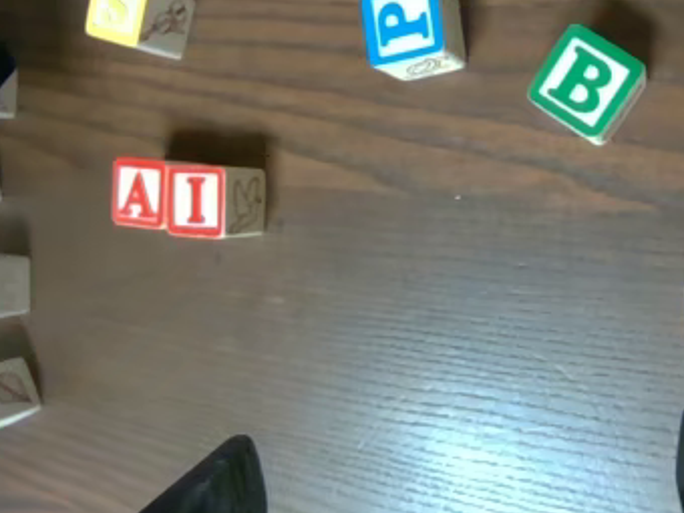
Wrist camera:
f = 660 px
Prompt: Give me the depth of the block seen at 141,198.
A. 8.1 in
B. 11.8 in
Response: B. 11.8 in

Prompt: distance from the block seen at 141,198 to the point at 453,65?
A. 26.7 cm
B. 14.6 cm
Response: B. 14.6 cm

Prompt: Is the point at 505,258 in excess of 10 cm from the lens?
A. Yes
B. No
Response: A. Yes

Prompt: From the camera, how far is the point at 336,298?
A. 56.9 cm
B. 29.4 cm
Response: B. 29.4 cm

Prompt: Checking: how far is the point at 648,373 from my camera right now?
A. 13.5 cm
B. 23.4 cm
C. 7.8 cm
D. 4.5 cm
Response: B. 23.4 cm

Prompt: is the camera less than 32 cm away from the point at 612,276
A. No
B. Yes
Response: B. Yes

